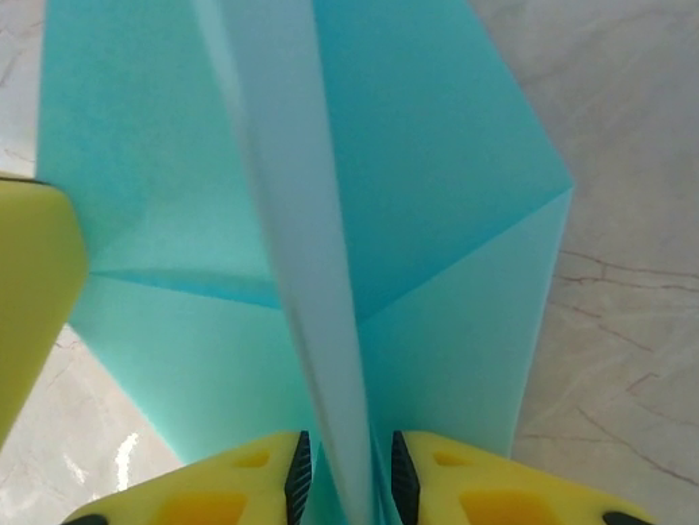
- Please verify whether the lens is less than 300 millimetres from the spot at pixel column 60, row 347. Write 1 for yes and 0 for no.
- 1
- please estimate depth for the spot at pixel column 282, row 130
In millimetres, please.
- roughly 85 millimetres
- Distance of the spot at pixel column 155, row 76 from the lens (millimetres)?
- roughly 85 millimetres
